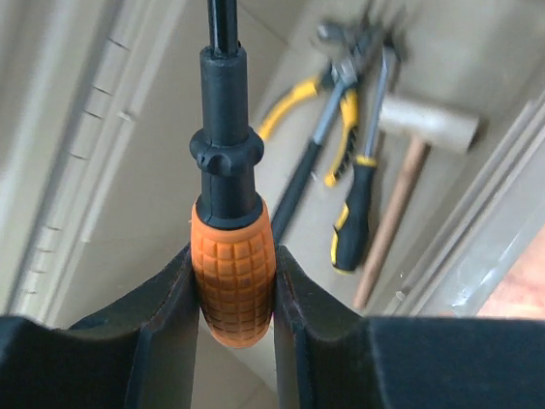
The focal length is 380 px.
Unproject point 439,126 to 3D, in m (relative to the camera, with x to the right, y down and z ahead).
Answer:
(0.129, -0.061, 0.296)

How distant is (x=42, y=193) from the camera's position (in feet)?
0.835

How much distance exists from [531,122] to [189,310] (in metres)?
0.153

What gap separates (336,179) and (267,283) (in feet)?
0.785

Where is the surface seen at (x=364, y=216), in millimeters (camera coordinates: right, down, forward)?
(78, 10, 326)

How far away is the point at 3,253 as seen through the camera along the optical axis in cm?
27.3

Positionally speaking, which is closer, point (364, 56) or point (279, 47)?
point (364, 56)

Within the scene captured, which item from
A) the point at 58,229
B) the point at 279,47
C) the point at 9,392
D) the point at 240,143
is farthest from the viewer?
the point at 279,47

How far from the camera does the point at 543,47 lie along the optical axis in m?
0.288

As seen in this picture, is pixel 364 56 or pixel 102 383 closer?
pixel 102 383

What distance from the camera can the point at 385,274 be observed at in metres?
0.339

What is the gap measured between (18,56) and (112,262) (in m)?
0.170

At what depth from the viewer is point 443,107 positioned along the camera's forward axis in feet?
0.991

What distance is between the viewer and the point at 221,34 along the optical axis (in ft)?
0.262

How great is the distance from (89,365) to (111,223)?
261 mm

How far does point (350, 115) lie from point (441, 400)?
317mm

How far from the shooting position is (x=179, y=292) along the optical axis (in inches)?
3.75

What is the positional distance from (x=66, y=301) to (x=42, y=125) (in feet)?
0.461

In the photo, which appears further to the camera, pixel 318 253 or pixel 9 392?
pixel 318 253

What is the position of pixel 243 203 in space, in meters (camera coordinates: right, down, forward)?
(-0.008, 0.000, 0.103)

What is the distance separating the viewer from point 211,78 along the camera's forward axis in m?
0.084

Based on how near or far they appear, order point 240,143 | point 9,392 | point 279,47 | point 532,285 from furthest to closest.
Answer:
1. point 279,47
2. point 532,285
3. point 240,143
4. point 9,392

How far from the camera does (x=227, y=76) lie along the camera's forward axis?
0.274 ft
